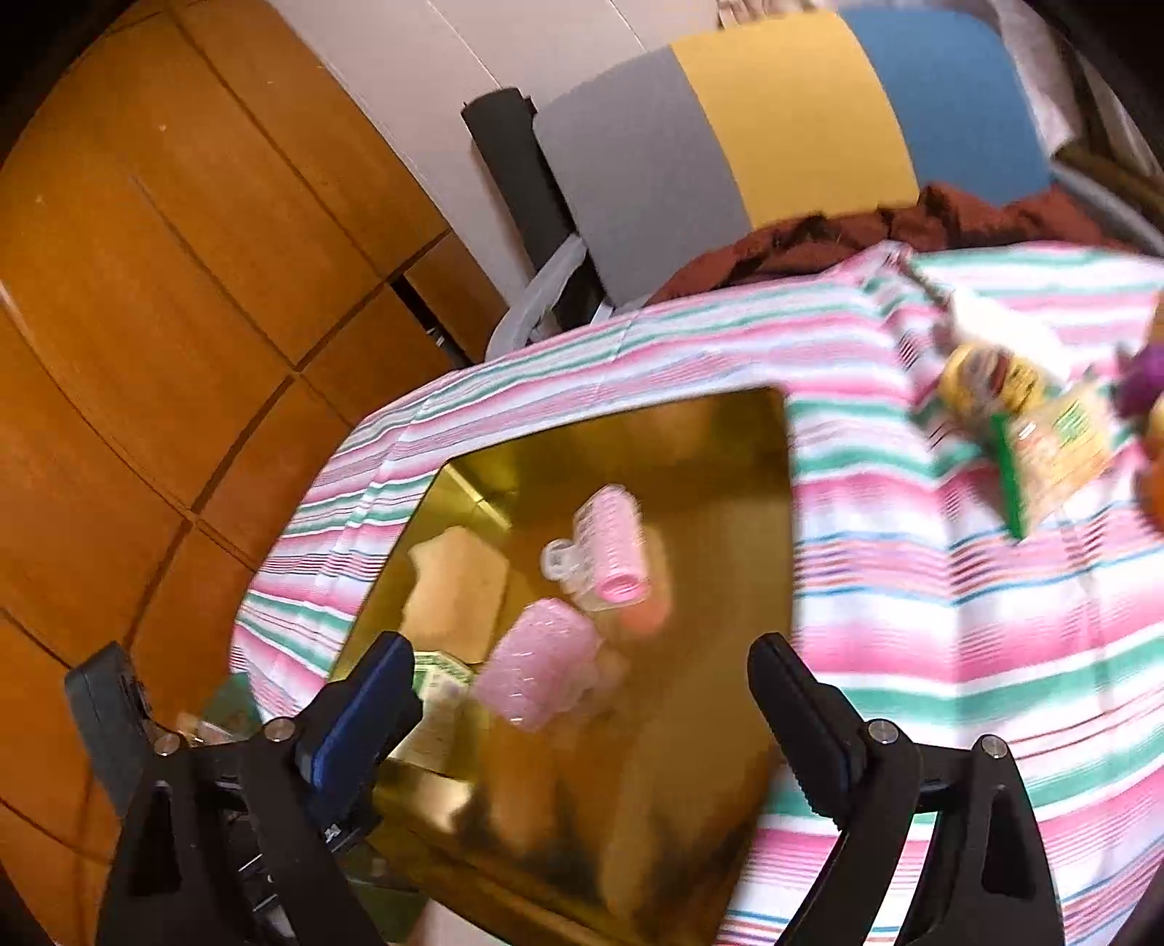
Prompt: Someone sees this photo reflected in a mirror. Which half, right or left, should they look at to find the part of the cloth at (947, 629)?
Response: left

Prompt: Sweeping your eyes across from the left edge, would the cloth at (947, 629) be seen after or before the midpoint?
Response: after

